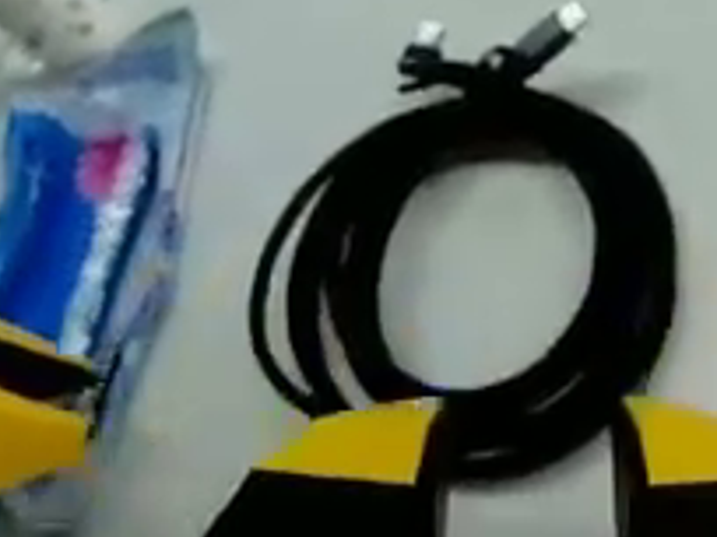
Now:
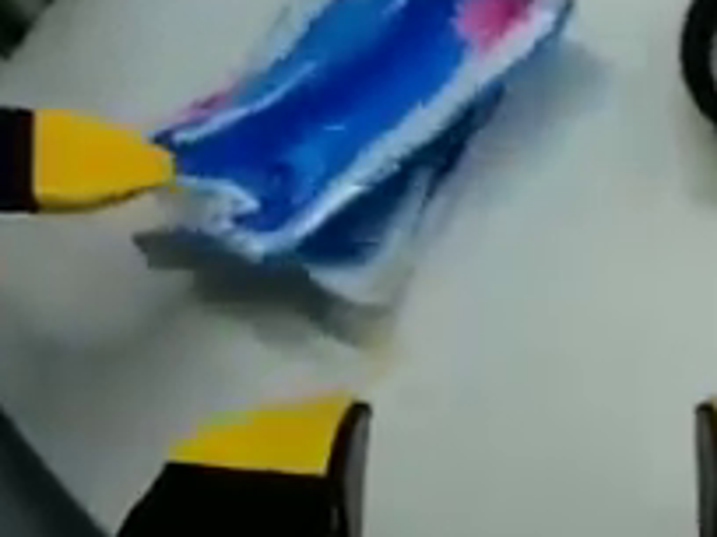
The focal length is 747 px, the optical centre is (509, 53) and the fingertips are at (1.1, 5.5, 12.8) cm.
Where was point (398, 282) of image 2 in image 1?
[82, 500]
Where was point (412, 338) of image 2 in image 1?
out of view
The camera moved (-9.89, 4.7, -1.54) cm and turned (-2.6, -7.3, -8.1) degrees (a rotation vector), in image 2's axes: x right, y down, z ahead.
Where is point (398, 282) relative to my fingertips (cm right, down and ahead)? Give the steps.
Same point in image 1: (82, 500)
Lens distortion: too large to triangulate
Depth: about 21.7 cm
Right of the camera: about -3.4 cm
Down from the camera: about 7.0 cm
From the fingertips = (right, down, depth) - fingertips = (-3.4, 7.0, 21.7) - (1.1, 5.5, 12.8) = (-4.5, 1.5, 8.9) cm
Would the fingertips close on that exact spot? no
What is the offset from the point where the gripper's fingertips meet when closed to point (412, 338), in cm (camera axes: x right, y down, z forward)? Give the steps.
Same point in image 1: out of view, so can't triangulate
Depth: about 20.4 cm
Right of the camera: about -2.8 cm
Down from the camera: about 8.3 cm
From the fingertips = (right, down, depth) - fingertips = (-2.8, 8.3, 20.4) - (1.1, 5.5, 12.8) = (-3.9, 2.8, 7.6) cm
Would the fingertips close on that exact spot? no
